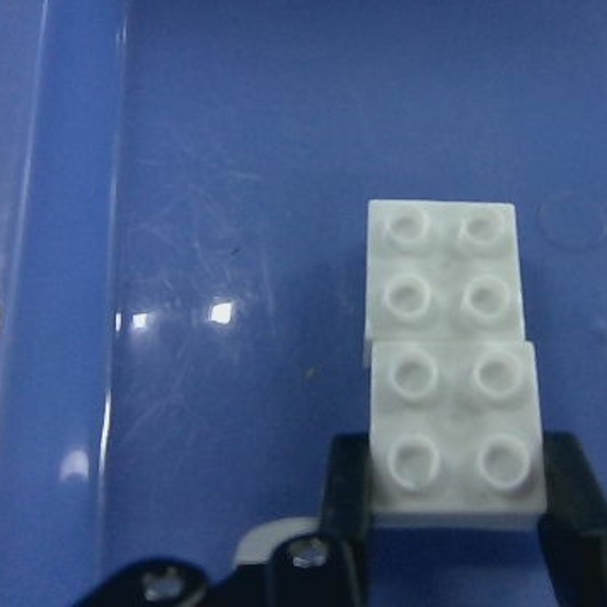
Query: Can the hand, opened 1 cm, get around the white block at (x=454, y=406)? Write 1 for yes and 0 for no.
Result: 0
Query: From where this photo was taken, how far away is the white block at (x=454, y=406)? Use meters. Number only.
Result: 0.15
